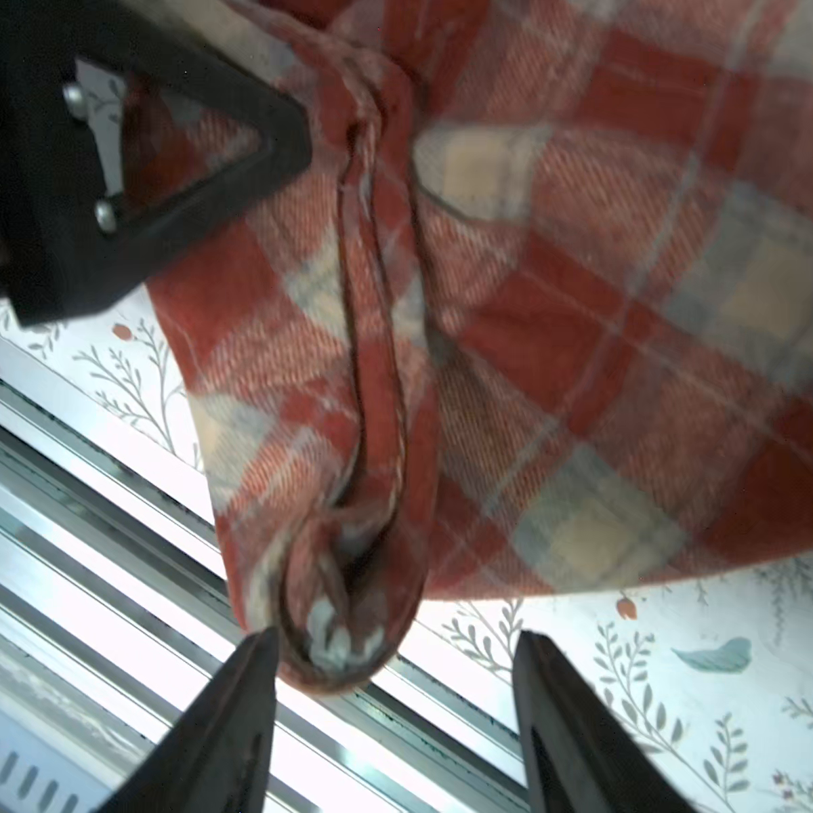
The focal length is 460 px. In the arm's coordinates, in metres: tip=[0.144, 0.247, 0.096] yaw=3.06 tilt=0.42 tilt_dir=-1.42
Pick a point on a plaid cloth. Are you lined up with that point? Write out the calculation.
Plaid cloth: at (640, 314)
Going straight down, the gripper lands at: (430, 538)
Error right in the picture ≈ 0.069 m
Error up in the picture ≈ 0.075 m
Picture right, in the arm's axes = (cos(yaw), sin(yaw)) = (cos(3.06), sin(3.06)) = (-0.997, 0.082)
Picture up, in the arm's axes = (-sin(yaw), cos(yaw)) = (-0.082, -0.997)
Move = error right × picture right + error up × picture up = 0.069 × (-0.997, 0.082) + 0.075 × (-0.082, -0.997) = (-0.075, -0.069) m
Goal = tip + move = (0.144, 0.247) + (-0.075, -0.069) = (0.069, 0.178) m
Length of the move = √((-0.075)² + (-0.069)²) = 0.102 m
Lined up (within 0.02 m)? 0.102 ≥ 0.02, so no
